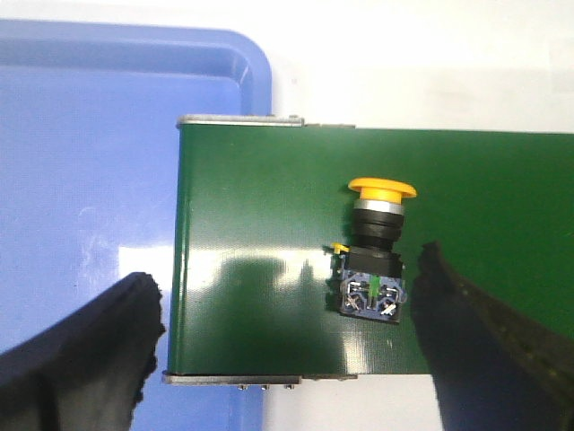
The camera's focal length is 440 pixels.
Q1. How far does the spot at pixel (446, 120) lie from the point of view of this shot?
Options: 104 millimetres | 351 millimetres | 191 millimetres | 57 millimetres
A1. 351 millimetres

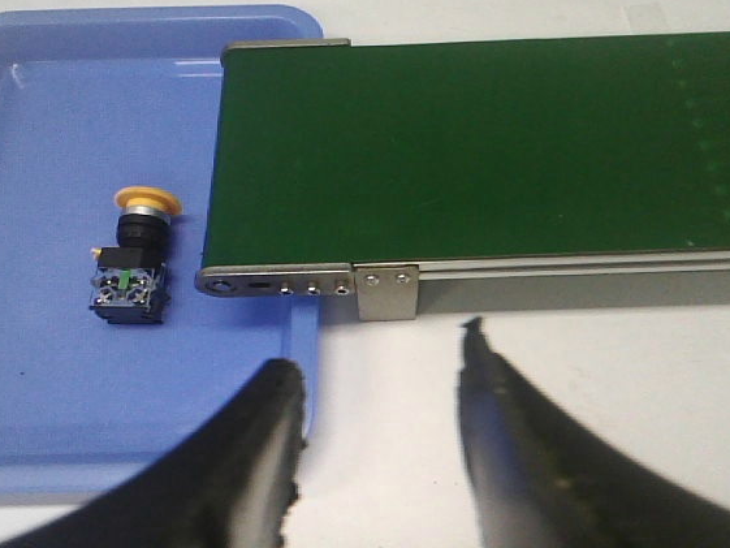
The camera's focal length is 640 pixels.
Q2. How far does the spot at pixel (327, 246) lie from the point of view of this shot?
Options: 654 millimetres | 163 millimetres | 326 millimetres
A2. 326 millimetres

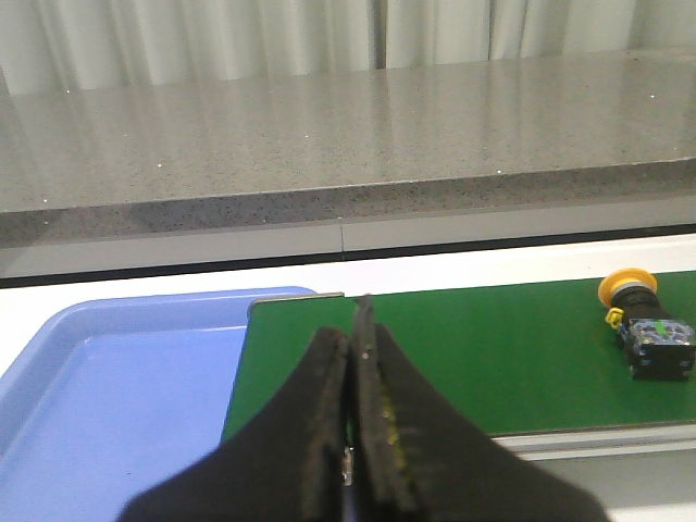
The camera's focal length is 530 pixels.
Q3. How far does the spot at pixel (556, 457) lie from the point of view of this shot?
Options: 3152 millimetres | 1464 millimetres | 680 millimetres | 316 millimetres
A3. 316 millimetres

